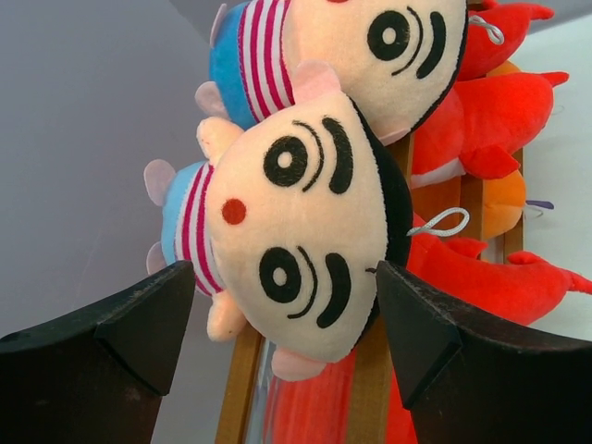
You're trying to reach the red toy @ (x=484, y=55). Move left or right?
Right
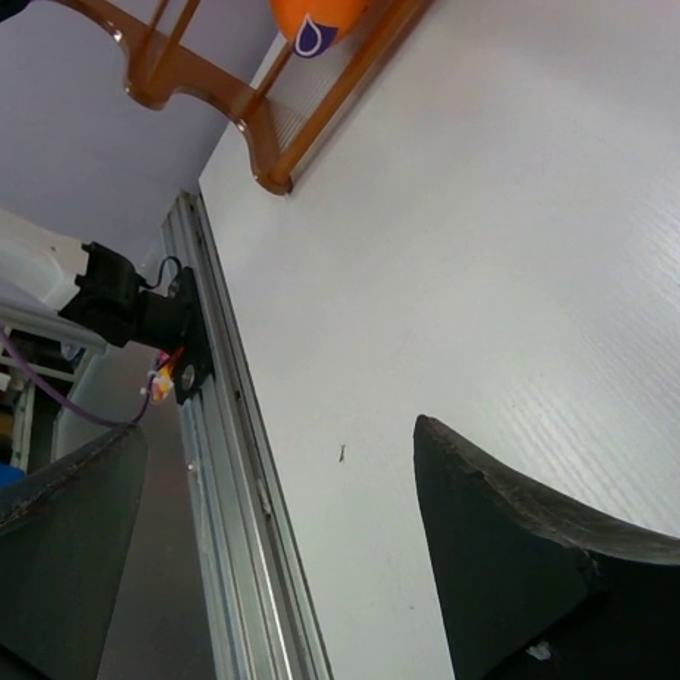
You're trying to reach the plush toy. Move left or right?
Right
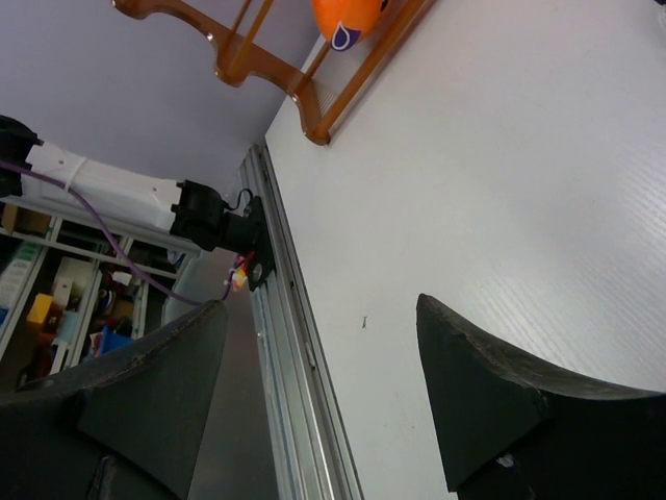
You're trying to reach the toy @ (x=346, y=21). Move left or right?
Right
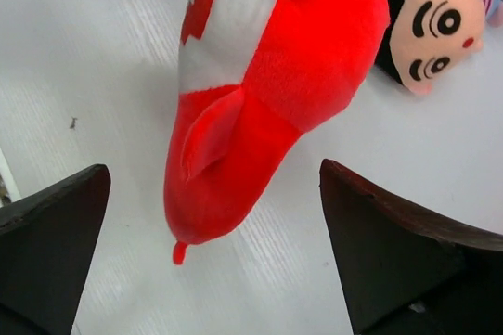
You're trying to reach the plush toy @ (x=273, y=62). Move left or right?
Right
